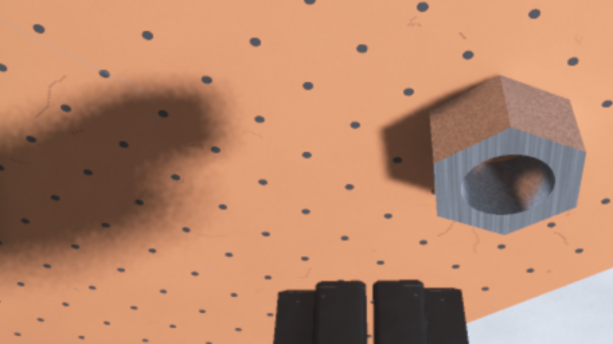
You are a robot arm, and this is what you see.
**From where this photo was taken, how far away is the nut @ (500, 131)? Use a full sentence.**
Relative to the camera, the nut @ (500, 131) sits at a depth of 15.9 centimetres.

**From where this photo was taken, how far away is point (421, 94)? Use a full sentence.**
Relative to the camera, point (421, 94) sits at a depth of 17.8 centimetres.

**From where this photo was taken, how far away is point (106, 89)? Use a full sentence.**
Relative to the camera, point (106, 89) sits at a depth of 18.5 centimetres.

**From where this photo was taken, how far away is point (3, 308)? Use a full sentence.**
Relative to the camera, point (3, 308) sits at a depth of 28.0 centimetres.

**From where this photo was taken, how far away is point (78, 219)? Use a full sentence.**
Relative to the camera, point (78, 219) sits at a depth of 23.1 centimetres.

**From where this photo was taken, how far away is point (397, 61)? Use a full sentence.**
Relative to the camera, point (397, 61) sits at a depth of 17.0 centimetres.

